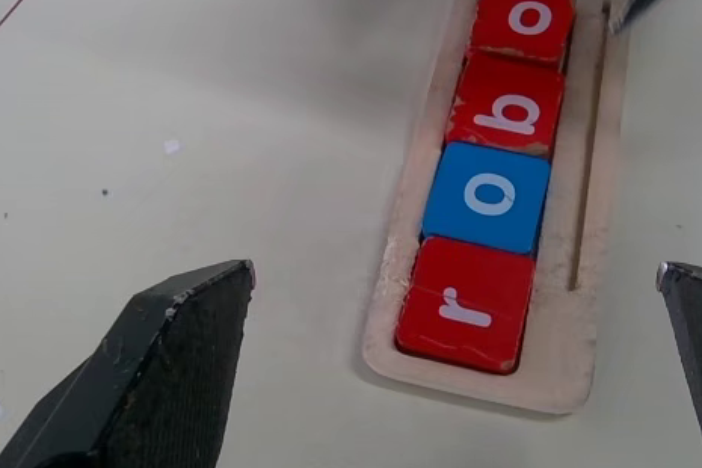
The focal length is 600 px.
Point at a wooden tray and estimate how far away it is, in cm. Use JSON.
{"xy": [551, 379], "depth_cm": 14.7}
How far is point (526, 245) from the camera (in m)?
0.16
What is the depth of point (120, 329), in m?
0.07
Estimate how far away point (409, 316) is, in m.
0.15
